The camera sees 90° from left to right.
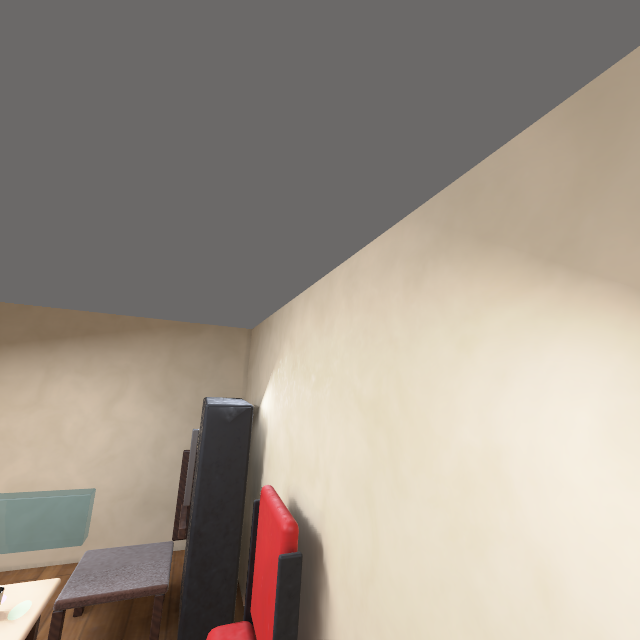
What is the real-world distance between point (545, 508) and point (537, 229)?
52.0cm

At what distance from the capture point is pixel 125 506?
329.7cm

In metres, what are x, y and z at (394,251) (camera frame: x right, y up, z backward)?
(0.262, 0.241, -1.125)

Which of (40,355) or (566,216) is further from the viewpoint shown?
(40,355)

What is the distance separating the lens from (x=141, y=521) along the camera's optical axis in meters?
3.33

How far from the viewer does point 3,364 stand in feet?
10.21

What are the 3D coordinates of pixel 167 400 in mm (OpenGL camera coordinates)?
(-1707, -901, -3575)

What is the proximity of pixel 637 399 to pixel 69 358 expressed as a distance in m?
4.18

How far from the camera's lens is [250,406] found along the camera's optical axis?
2.59 meters

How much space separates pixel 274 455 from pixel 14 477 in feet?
8.89

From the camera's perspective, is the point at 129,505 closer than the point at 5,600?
No

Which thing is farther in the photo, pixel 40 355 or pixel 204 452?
pixel 40 355

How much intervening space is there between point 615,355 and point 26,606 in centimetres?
249.8

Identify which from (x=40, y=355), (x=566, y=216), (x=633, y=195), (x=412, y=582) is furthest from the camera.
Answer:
(x=40, y=355)

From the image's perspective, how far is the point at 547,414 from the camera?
1.898 ft

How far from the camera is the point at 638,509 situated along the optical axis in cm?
44.9

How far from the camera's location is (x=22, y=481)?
9.967 feet

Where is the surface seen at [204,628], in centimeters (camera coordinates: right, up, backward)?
(-81.6, -217.9, -225.6)

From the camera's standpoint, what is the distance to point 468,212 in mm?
818

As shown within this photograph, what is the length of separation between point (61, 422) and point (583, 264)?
13.777 ft

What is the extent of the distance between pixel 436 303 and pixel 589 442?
0.46m

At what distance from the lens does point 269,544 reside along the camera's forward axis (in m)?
1.51

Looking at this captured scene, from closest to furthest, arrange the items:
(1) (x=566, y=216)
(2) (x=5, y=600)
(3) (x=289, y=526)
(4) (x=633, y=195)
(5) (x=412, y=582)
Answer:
(4) (x=633, y=195)
(1) (x=566, y=216)
(5) (x=412, y=582)
(3) (x=289, y=526)
(2) (x=5, y=600)
